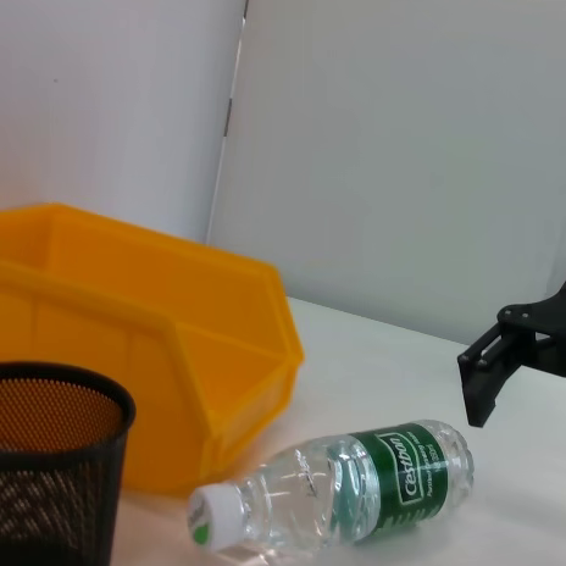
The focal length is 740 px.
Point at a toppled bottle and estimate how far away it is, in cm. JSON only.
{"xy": [336, 488], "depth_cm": 40.8}
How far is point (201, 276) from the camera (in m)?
0.536
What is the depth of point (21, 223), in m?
0.526
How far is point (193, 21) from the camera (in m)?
0.711
